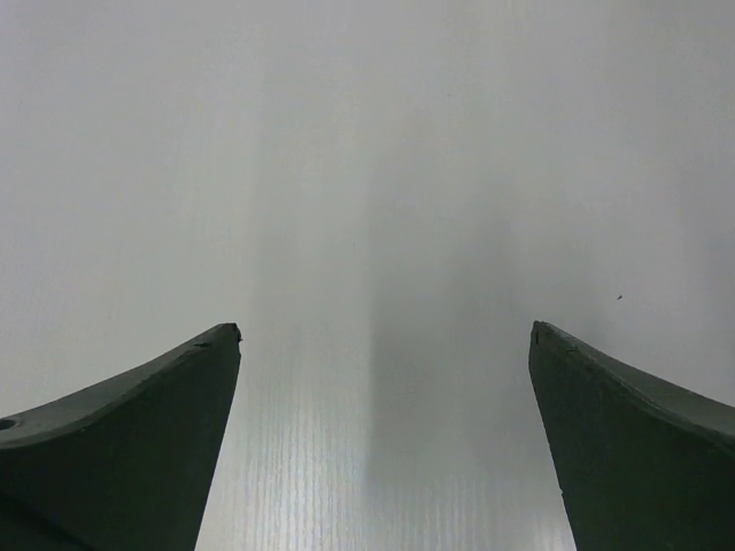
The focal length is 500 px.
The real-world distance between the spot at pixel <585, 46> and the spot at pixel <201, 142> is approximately 7.9 in.
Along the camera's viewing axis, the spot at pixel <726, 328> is 7.2 in out.
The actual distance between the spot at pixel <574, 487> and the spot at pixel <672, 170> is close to 6.2 in.
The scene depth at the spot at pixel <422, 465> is 7.7 in.
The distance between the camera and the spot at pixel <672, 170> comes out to 8.1 in.
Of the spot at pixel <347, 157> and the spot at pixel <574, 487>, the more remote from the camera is the spot at pixel <347, 157>.
